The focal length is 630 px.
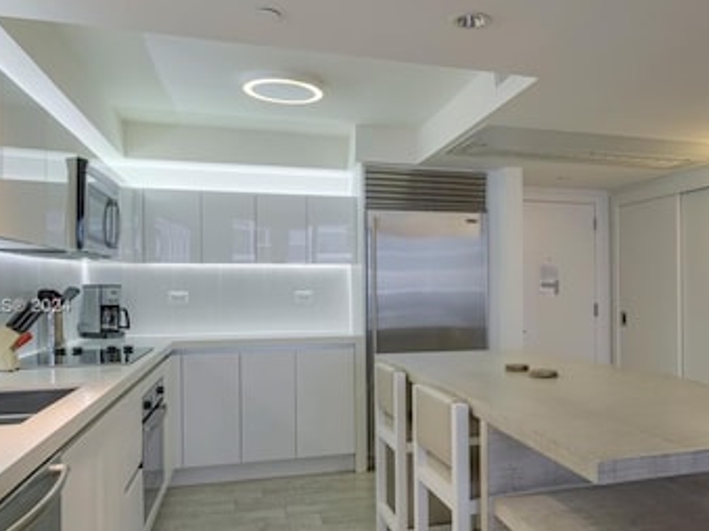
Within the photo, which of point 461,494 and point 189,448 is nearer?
point 461,494

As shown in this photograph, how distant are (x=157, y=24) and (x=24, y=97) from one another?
770 mm

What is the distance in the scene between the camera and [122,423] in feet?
8.78

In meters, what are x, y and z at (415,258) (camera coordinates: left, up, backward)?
(-0.47, 0.05, -4.72)

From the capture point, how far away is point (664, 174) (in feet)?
15.5

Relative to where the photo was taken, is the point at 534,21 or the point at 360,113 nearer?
the point at 534,21

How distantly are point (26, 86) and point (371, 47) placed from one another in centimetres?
175

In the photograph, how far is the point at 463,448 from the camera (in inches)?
78.1

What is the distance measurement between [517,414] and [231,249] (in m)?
3.53

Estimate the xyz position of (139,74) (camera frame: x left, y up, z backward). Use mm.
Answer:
(1122, 1023, -3801)

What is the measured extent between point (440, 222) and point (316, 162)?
1.07 meters

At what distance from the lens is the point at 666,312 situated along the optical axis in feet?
15.7

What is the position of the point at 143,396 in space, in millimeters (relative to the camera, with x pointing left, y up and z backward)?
(965, -628, -3195)

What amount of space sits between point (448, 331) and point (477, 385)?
255cm

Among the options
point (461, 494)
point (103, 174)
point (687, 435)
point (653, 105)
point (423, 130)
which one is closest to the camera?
point (687, 435)

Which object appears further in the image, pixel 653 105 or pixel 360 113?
pixel 360 113

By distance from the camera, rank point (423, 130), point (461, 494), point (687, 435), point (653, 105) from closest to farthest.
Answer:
point (687, 435), point (461, 494), point (653, 105), point (423, 130)

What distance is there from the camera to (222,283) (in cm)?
520

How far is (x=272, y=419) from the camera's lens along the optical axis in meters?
4.52

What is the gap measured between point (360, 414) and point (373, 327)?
642 mm

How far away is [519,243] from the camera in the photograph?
4.70 meters

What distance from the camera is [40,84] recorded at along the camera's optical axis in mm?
3256

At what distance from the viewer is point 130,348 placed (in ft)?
12.3
